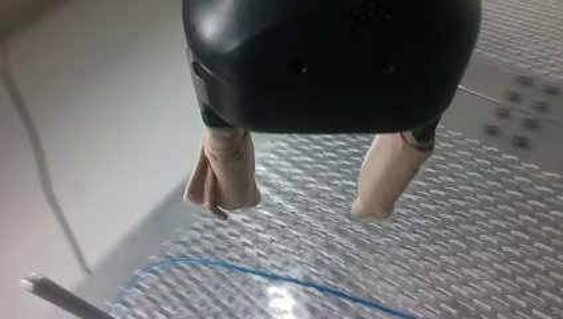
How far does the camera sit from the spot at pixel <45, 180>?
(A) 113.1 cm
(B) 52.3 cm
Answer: (B) 52.3 cm
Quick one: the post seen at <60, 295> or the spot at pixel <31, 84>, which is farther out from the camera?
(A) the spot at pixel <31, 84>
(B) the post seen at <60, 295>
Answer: (A) the spot at pixel <31, 84>
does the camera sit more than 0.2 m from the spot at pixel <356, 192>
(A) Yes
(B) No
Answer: (A) Yes
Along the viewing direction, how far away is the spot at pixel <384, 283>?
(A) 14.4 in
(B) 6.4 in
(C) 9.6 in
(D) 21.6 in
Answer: (A) 14.4 in
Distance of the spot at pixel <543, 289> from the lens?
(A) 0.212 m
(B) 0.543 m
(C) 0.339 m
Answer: (C) 0.339 m
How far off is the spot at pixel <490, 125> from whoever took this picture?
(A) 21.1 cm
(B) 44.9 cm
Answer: (B) 44.9 cm
